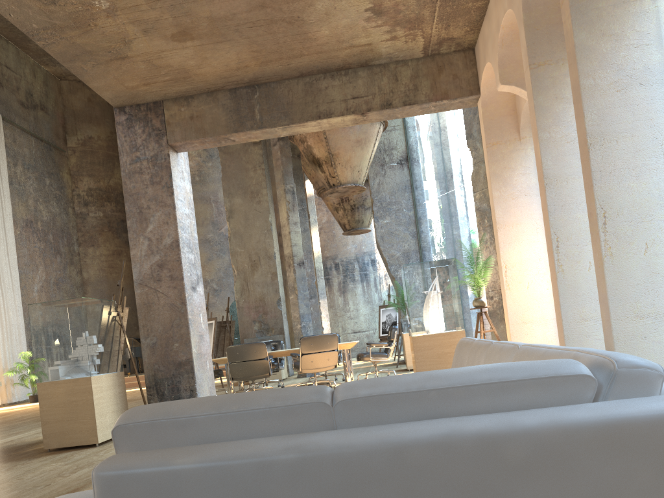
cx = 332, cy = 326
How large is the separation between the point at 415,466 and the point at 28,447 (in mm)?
6563

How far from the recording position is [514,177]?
6.41m

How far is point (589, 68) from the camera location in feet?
11.6

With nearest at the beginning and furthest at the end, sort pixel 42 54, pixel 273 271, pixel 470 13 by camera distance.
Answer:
pixel 470 13
pixel 273 271
pixel 42 54

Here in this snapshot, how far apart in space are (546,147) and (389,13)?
2.19 meters

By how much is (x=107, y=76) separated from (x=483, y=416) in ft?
20.4

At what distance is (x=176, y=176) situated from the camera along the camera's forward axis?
22.6 feet

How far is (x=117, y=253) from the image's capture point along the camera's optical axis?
21.9 meters

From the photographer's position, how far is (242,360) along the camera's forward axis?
8.77m

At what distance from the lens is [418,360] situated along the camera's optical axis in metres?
6.44

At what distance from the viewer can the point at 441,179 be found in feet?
152

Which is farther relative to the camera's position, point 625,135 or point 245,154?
point 245,154

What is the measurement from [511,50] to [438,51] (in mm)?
1179

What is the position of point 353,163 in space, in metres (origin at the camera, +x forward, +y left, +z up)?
(10.85, -0.40, 3.10)

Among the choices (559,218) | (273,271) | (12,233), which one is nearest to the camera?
(559,218)

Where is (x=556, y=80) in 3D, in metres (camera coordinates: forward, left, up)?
(4.50, -1.77, 1.94)

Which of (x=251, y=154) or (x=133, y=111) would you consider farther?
(x=251, y=154)

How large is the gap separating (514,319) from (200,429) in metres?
5.63

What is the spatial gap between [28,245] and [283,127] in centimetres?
1460

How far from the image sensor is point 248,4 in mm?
5061

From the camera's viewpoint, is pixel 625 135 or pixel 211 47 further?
pixel 211 47

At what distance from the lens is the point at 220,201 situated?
20931 millimetres

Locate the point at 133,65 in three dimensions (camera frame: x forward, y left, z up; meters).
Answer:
(5.86, 2.05, 2.68)
